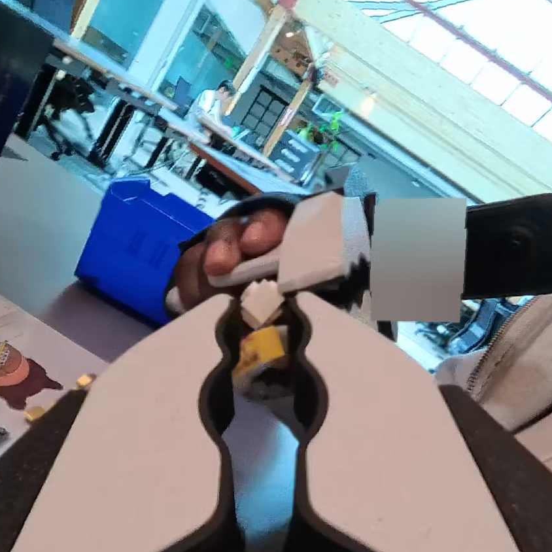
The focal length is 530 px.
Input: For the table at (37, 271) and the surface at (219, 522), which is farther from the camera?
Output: the table at (37, 271)
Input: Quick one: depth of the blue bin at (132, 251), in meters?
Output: about 0.509 meters
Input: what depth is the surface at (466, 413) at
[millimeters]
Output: about 87 millimeters
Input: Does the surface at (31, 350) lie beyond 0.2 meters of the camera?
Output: yes
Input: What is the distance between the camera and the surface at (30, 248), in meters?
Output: about 0.538 meters
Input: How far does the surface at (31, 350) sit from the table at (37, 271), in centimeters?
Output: about 14.8 centimeters
